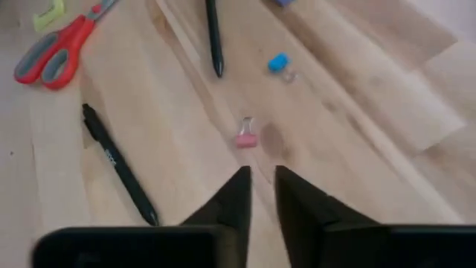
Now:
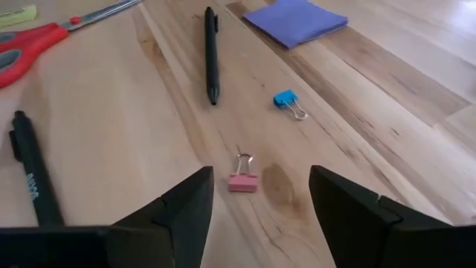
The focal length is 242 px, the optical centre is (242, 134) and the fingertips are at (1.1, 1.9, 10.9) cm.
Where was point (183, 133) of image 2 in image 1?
[199, 105]
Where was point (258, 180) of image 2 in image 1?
[257, 137]
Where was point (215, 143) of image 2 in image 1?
[224, 110]
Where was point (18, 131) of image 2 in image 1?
[89, 119]
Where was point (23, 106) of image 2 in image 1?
[85, 98]
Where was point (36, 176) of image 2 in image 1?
[111, 151]
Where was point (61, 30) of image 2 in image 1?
[89, 22]
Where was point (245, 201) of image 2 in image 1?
[248, 154]
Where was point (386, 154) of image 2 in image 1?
[363, 103]
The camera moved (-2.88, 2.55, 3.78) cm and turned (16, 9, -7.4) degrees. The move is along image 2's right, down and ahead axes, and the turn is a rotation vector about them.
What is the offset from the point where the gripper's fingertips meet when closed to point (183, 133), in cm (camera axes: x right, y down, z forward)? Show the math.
Same point in image 1: (199, 105)
Lens distortion: small
Without the rotation = (199, 105) rotated by (-16, -9, 7.4) degrees = (158, 165)
Shift in y = 165 − 133 = 32 px
Pixels from centre = 165 − 134 = 31 px
Depth = (focal length × move down − pixels from centre × move ahead) ÷ shift = (242 × 2.55 − 31 × 3.78) ÷ 32 = (617.1 − 117.18) ÷ 32 = 499.92 ÷ 32 = 15.6 cm
Right of the camera = (x − centre x) × depth ÷ focal length = (183 − 242) × 15.6 ÷ 242 = -3.8 cm
Down from the camera = (y − centre y) × depth ÷ focal length = (133 − 134) × 15.6 ÷ 242 = -0.1 cm
From the fingertips = (right, down, depth) − fingertips = (-3.8, -0.1, 15.6) − (1.1, 1.9, 10.9) = (-4.9, -2.0, 4.7) cm
Would closing now pinch that exact spot? no
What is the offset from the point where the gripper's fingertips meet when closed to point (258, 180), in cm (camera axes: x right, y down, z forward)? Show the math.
Same point in image 1: (257, 137)
Lens distortion: small
Without the rotation = (257, 137) rotated by (-16, -9, 7.4) degrees = (213, 206)
Shift in x = 213 − 258 = -45 px
Pixels from centre = 213 − 242 = -29 px
Depth = (focal length × move right − pixels from centre × move ahead) ÷ shift = (242 × (-2.88) − (-29) × 3.78) ÷ (-45) = (-696.96 − (-109.62)) ÷ (-45) = -587.34 ÷ (-45) = 13.1 cm
Right of the camera = (x − centre x) × depth ÷ focal length = (258 − 242) × 13.1 ÷ 242 = 0.9 cm
Down from the camera = (y − centre y) × depth ÷ focal length = (180 − 134) × 13.1 ÷ 242 = 2.5 cm
From the fingertips = (right, down, depth) − fingertips = (0.9, 2.5, 13.1) − (1.1, 1.9, 10.9) = (-0.2, 0.6, 2.2) cm
Would closing now pinch that exact spot? no
